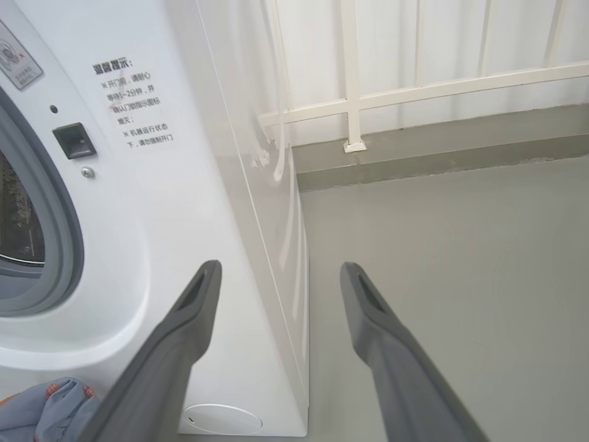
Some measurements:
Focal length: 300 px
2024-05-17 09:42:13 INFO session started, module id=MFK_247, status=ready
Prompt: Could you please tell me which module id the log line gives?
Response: The module id in the log line is MFK_247.

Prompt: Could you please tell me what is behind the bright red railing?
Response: The railing is white, not red.

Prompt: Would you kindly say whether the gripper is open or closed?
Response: The gripper is open.

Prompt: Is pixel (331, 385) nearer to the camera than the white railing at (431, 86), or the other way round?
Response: pixel (331, 385)

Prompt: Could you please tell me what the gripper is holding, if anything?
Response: The gripper isn't holding anything.

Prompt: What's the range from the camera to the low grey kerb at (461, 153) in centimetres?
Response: 93.5

